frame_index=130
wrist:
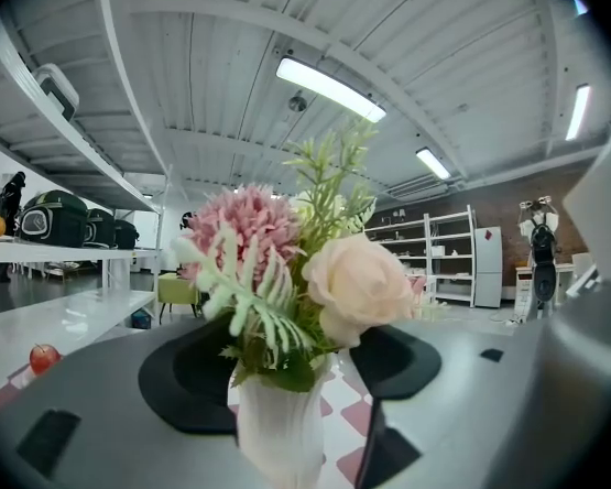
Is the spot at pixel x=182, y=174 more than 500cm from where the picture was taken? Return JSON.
{"answer": false}

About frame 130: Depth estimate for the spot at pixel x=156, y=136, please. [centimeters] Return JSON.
{"answer_cm": 162}

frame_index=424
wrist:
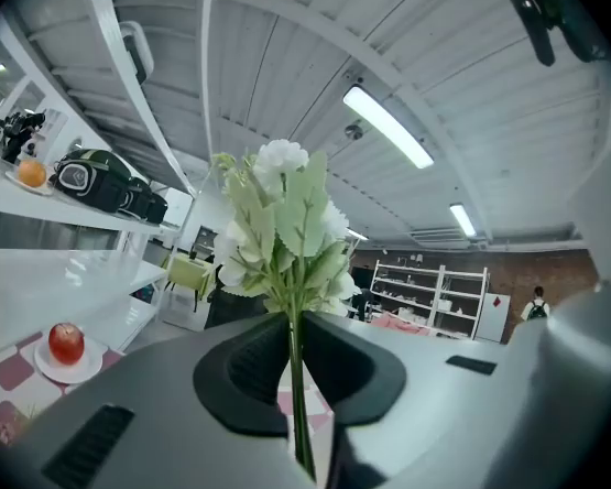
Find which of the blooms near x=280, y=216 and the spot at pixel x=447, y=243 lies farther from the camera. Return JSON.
{"answer": "spot at pixel x=447, y=243"}

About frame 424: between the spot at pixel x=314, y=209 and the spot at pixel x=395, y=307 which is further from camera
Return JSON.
{"answer": "spot at pixel x=395, y=307"}

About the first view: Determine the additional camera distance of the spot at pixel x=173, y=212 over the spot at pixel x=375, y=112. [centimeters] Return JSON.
{"answer_cm": 252}

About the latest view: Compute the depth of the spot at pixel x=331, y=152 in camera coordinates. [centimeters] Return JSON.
{"answer_cm": 236}

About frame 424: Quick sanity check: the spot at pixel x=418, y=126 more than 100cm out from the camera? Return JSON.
{"answer": true}

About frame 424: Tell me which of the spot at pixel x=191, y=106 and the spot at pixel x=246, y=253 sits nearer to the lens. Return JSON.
{"answer": "spot at pixel x=246, y=253"}

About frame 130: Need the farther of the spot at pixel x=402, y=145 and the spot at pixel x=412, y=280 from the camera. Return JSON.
{"answer": "spot at pixel x=402, y=145"}

